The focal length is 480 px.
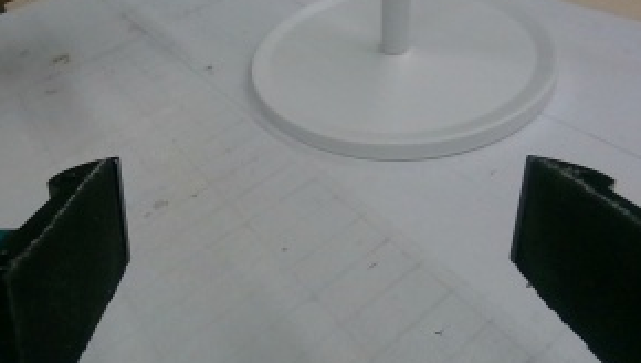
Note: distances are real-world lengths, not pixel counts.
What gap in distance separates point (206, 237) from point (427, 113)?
0.145 metres

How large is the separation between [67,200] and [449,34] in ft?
1.049

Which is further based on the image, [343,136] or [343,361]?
[343,136]

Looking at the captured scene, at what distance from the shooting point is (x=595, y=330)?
8.5 centimetres

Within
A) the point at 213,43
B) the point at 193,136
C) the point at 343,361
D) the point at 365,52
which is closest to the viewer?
the point at 343,361

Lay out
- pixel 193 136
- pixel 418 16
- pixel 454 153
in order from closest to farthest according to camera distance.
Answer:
pixel 454 153
pixel 193 136
pixel 418 16

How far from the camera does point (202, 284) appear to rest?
22.6 centimetres

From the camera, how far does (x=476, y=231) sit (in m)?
0.239

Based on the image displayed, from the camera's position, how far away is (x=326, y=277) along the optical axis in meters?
0.225

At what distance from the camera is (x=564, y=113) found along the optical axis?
29.4cm

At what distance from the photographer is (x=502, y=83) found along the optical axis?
0.985 feet

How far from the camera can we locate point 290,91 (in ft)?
1.039

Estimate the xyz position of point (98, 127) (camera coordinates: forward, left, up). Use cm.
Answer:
(33.2, 16.2, 3.9)

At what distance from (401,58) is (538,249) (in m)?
0.253

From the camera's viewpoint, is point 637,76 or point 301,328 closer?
point 301,328

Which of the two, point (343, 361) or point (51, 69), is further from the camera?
point (51, 69)

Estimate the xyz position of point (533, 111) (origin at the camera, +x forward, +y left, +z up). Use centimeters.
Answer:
(28.9, -12.2, 4.1)

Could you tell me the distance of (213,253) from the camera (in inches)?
9.40

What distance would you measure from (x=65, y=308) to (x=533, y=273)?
86mm

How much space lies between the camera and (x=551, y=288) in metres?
0.094

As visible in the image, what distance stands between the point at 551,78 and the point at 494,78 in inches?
1.28

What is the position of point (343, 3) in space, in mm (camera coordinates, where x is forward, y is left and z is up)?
(402, -19, 150)

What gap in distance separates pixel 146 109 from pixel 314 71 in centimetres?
12.6
